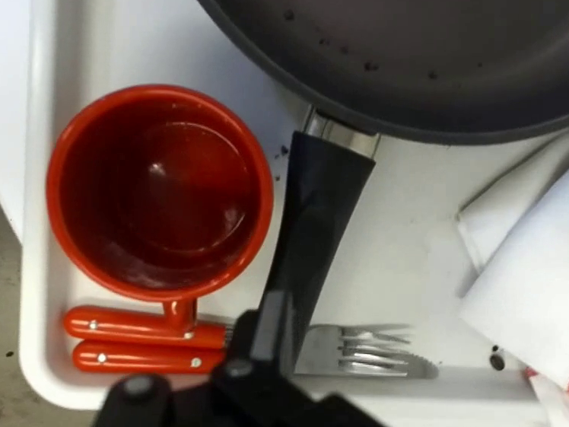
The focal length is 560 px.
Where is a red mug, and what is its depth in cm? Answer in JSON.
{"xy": [158, 177], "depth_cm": 31.0}
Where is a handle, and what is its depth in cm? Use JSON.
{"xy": [101, 356], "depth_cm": 30.6}
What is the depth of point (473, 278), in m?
0.347
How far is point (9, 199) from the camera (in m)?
0.304
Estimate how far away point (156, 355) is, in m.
0.313
